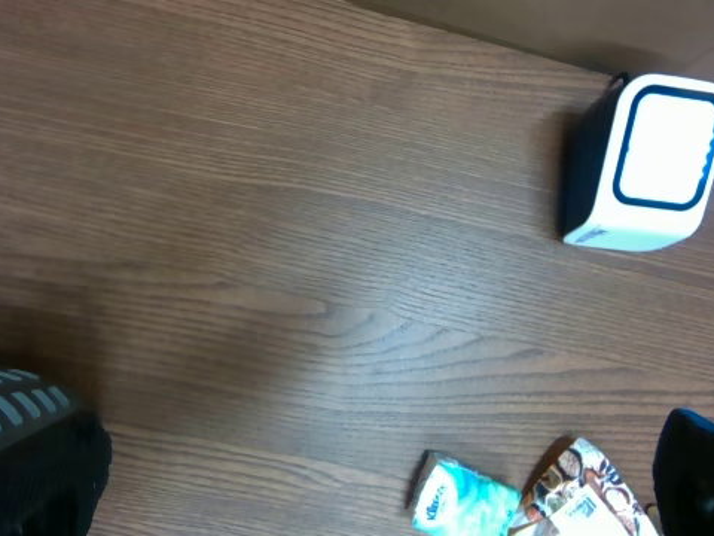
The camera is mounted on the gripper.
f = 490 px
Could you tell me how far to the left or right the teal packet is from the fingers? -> right: 8.2 cm
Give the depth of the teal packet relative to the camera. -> 36.1 cm
